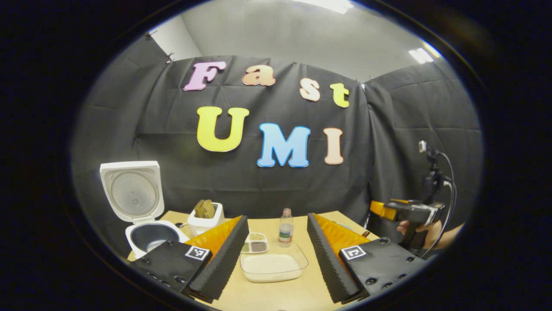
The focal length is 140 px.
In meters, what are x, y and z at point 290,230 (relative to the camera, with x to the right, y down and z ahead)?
(0.062, 0.355, 0.526)

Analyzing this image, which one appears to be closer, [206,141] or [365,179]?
[206,141]

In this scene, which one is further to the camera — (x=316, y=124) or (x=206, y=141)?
(x=316, y=124)

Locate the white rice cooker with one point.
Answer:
(144,235)

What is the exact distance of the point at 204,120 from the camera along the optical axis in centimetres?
79.9

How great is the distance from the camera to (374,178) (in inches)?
37.22

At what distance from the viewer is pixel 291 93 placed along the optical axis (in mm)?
946

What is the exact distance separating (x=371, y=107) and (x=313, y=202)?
1134mm

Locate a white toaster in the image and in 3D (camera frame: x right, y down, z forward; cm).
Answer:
(205, 223), at (-28.3, 29.2, 44.0)

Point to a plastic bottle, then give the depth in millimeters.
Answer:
[285,231], 520 millimeters

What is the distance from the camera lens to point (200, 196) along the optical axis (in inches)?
32.43

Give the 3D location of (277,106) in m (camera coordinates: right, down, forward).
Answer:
(0.009, -0.432, 0.929)

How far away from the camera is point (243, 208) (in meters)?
0.91

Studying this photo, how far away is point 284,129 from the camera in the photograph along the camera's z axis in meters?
0.95

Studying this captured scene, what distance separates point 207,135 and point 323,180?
3.092 feet

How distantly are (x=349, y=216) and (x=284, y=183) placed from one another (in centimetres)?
82.9

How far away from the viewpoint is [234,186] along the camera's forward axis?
0.89 m

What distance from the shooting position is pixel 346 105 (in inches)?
41.73

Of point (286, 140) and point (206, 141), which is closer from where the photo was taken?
point (206, 141)

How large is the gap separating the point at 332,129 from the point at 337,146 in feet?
0.53
